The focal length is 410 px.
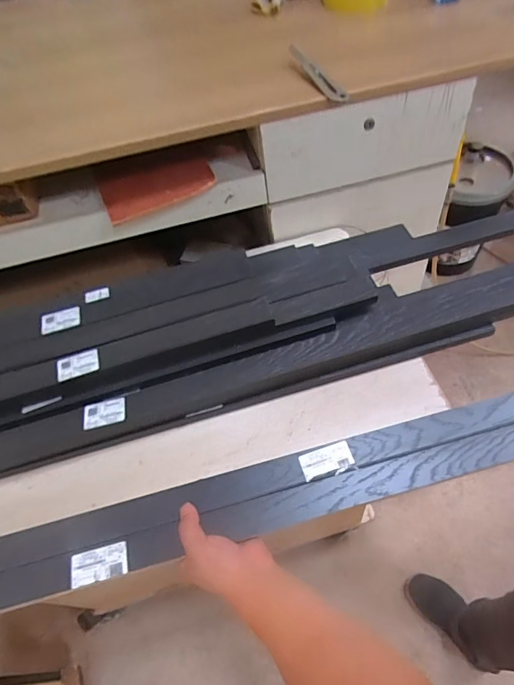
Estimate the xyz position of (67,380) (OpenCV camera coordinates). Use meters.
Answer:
(-0.278, 0.061, 0.639)

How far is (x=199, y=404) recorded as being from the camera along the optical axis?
0.64 meters

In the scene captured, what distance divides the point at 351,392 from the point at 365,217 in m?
0.41

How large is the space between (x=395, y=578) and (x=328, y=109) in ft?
3.40

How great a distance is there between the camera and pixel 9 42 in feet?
3.13

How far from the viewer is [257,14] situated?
0.89 m

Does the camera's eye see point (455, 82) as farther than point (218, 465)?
Yes

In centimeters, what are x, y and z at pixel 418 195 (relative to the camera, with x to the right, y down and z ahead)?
(33.6, -29.6, 86.1)

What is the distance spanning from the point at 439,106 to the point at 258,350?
0.53m

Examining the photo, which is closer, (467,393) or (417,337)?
(417,337)

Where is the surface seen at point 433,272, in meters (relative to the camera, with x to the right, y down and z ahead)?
(0.615, -0.231, 1.414)

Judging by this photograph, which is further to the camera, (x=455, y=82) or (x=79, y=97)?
(x=79, y=97)

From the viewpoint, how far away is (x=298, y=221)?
0.86 meters

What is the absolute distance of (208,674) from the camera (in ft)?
2.98

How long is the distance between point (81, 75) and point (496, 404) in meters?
0.91

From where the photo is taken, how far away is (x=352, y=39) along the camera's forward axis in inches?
29.81

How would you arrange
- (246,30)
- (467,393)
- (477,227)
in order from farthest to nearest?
(467,393) → (246,30) → (477,227)

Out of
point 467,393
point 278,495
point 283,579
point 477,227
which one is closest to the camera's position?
point 283,579

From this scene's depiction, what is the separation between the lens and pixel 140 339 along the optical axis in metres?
0.67

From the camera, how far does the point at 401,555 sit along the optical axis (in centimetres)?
102.1

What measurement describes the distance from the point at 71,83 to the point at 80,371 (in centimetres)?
54.3

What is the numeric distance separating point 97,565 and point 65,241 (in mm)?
558

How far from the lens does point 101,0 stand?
106.3 cm
